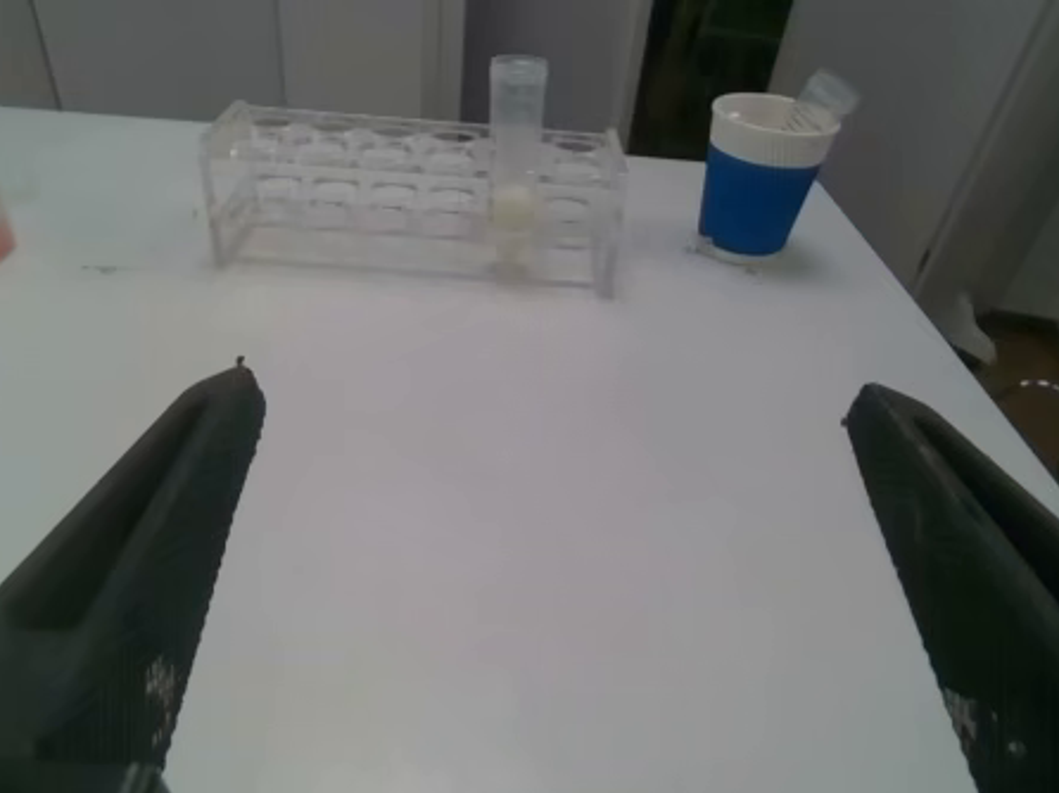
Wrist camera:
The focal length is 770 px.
To drag the cup away from the test tube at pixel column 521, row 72, should I pull it rightward in the picture? -> yes
If this picture were projected onto a screen, which side would the cup be on for the audience in front: right or left? -> right
